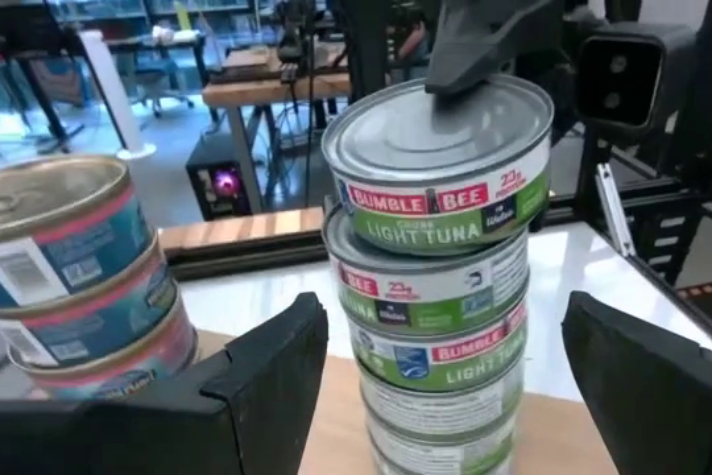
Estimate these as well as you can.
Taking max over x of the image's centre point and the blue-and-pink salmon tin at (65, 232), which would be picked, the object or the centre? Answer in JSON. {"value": "the centre"}
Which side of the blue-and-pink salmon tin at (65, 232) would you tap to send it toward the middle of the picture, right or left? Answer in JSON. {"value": "left"}
